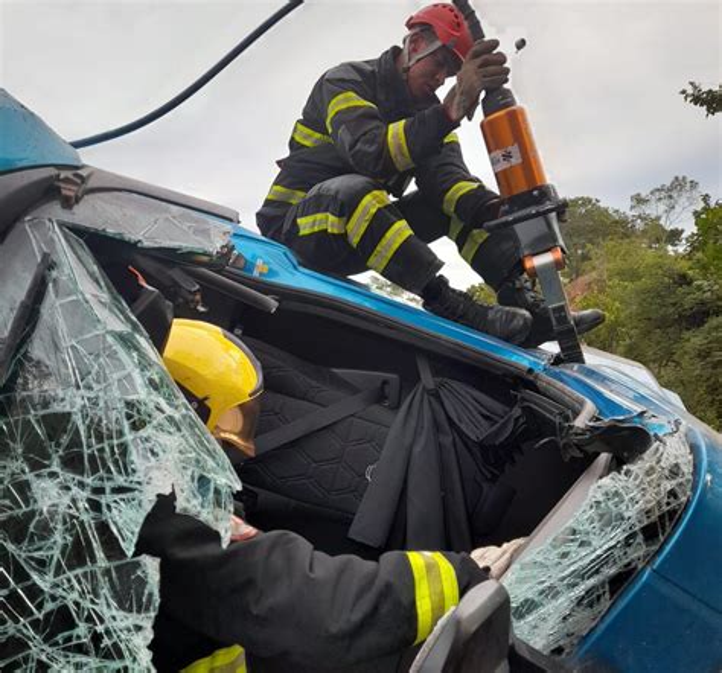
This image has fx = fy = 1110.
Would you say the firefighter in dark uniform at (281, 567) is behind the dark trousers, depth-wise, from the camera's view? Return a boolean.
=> false
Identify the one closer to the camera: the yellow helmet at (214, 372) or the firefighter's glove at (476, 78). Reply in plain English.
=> Closer: the yellow helmet
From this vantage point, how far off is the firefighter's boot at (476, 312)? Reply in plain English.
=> Estimated at 3.2 m.
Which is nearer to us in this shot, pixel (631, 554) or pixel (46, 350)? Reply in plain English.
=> Pixel (46, 350) is nearer.
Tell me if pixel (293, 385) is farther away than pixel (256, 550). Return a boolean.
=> true
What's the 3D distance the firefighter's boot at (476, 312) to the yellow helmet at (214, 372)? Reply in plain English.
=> Straight line: 1.0 m.
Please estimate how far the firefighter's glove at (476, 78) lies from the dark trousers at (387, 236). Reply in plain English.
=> About 0.5 m, straight-line.
